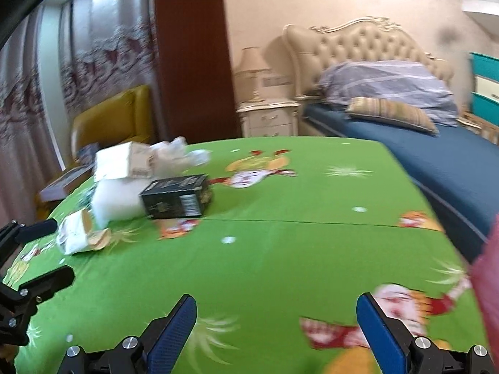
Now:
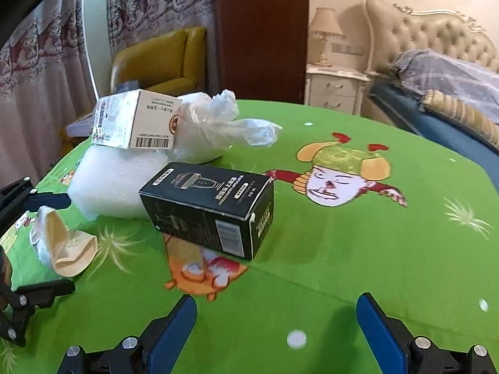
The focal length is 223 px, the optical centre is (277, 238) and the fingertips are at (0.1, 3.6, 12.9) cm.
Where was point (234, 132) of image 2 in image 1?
[186, 161]
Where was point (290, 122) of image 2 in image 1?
[222, 152]
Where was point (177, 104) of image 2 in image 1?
[150, 149]
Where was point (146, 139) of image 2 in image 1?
[137, 171]
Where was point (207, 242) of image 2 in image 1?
[179, 212]
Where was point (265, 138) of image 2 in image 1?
[203, 159]
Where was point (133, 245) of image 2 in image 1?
[135, 230]
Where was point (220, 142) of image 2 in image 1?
[179, 168]
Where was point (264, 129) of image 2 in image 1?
[201, 154]
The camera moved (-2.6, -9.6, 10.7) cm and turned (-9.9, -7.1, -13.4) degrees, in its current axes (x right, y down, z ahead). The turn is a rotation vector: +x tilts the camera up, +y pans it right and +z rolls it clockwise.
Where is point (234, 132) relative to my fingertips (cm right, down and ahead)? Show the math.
In image 1: (186, 161)
Lens distortion: too large to triangulate
Depth ≈ 16.3 cm
Right of the camera ≈ -3.4 cm
Down from the camera ≈ -8.5 cm
From the fingertips = (right, down, depth) - fingertips = (-3.4, -8.5, 16.3) - (0.1, 3.6, 12.9) = (-3.5, -12.1, 3.4) cm
Between the fingers? no
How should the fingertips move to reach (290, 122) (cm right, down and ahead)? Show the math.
In image 1: (222, 152)
Lens distortion: noticeable, but triangulation still works here
Without the rotation = (222, 152) rotated by (9.9, 7.1, 13.4) degrees = (274, 98)
Disparity in y = 98 - 122 = -24 px
Pixels from centre = 98 - 238 = -140 px
Depth = (focal length · move down - pixels from centre · move ahead) / disparity = (223 · (-9.6) - (-140) · 10.7) / (-24) = (-2140.8 - (-1498)) / (-24) = -642.8 / (-24) = 26.8 cm
Right of the camera ≈ 1.8 cm
Down from the camera ≈ -15.5 cm
From the fingertips = (right, down, depth) - fingertips = (1.8, -15.5, 26.8) - (0.1, 3.6, 12.9) = (1.7, -19.1, 13.9) cm
Between the fingers? no
